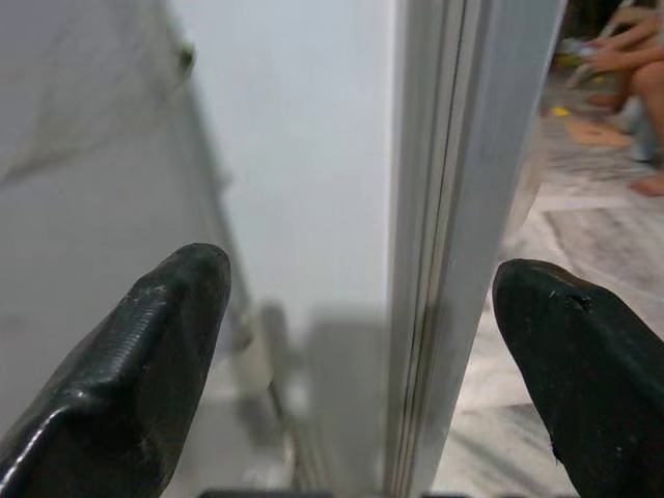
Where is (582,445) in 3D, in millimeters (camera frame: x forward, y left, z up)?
(71, -42, -33)

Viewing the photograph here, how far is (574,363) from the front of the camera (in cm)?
7.2

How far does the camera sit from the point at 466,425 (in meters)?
0.86

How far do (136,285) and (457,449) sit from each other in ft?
2.94

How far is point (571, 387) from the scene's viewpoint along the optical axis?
7.3 cm

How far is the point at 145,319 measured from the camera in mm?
65

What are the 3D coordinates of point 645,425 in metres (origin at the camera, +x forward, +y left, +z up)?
(0.082, -0.061, -0.035)

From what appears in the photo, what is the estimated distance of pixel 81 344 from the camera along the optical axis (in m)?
0.06

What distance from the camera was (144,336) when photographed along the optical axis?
0.206 ft

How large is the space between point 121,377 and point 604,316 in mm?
74

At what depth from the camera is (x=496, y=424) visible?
2.813 feet

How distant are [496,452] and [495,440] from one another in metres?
0.02

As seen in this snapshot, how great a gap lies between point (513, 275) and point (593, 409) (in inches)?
1.36

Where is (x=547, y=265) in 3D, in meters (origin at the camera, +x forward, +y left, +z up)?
(0.097, -0.049, -0.004)

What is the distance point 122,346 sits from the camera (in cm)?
6.0

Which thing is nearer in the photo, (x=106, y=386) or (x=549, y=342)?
(x=106, y=386)

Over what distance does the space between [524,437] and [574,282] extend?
0.91 meters

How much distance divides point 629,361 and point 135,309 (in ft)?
0.25

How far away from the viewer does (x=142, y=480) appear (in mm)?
67
